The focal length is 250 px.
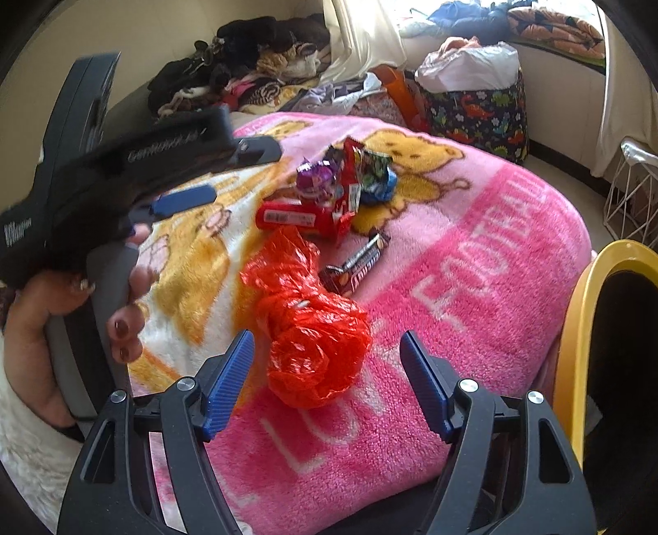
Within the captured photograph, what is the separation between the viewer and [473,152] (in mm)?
273

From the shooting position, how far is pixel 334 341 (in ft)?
0.42

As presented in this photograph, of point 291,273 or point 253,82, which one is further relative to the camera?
point 253,82

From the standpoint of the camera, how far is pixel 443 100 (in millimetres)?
807

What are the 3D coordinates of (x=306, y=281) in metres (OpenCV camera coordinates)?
(-0.015, 0.008, 0.178)

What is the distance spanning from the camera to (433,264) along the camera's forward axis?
0.20 metres

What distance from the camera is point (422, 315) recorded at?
0.569ft

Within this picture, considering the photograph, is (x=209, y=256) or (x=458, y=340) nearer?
(x=458, y=340)

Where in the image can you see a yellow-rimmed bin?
(576,309)

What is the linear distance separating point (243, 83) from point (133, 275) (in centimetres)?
166.0

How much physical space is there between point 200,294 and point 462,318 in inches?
9.50

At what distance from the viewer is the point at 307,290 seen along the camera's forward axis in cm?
16.5

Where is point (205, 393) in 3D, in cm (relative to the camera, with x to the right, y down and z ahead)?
(-4.2, 4.3, 7.2)

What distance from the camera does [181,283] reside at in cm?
25.3

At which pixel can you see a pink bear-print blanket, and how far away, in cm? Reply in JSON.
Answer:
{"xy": [473, 329], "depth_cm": 15.6}

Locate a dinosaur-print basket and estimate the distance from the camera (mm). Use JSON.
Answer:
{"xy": [481, 115], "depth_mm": 732}

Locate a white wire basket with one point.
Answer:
(633, 189)

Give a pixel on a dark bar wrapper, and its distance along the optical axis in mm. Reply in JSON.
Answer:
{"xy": [358, 264], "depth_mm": 195}

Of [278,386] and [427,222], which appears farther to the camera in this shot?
[427,222]

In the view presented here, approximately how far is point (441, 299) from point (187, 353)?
22.7cm

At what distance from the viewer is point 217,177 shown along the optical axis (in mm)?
461

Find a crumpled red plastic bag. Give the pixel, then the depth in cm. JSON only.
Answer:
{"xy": [309, 333], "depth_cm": 12.7}

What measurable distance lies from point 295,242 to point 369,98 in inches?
49.90
